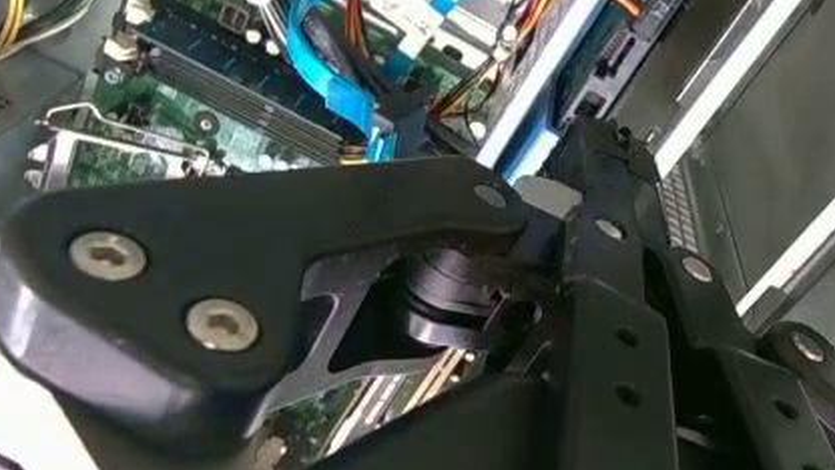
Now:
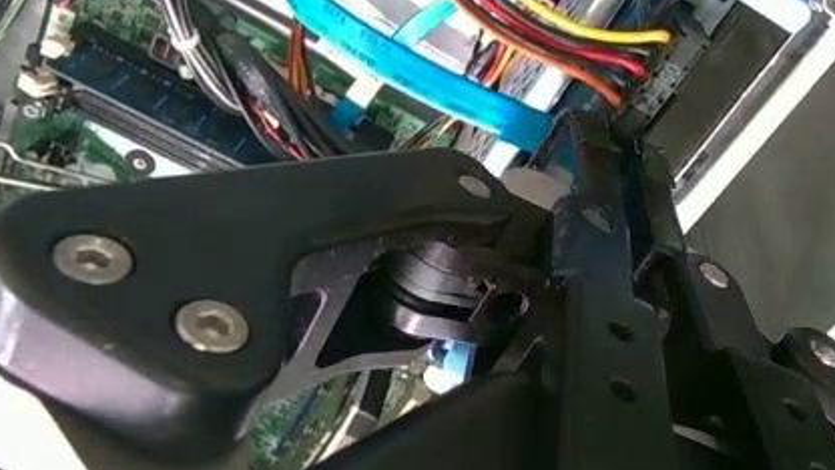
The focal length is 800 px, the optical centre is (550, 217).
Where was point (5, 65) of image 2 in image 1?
[88, 36]
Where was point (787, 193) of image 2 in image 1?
[791, 129]
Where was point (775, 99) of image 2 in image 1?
[771, 11]
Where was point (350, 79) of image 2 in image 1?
[400, 35]
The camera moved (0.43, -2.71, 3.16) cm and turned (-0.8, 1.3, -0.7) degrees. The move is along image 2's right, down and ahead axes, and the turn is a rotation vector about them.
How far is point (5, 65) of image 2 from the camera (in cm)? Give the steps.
In image 1: (88, 36)
Lens distortion: too large to triangulate
Estimated depth ≈ 31.0 cm
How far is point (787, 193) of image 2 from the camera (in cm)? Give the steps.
In image 1: (791, 129)
Lens distortion: small
Without the rotation = (791, 129) rotated by (0.8, -1.3, 0.7) degrees = (773, 121)
Parallax in y = 121 - 193 = -72 px
Pixels from centre = 121 - 217 = -96 px
Depth = (focal length * move down - pixels from centre * move ahead) / parallax = (800 * (-2.71) - (-96) * 3.16) / (-72) = (-2168 - (-303.36)) / (-72) = -1864.64 / (-72) = 25.9 cm
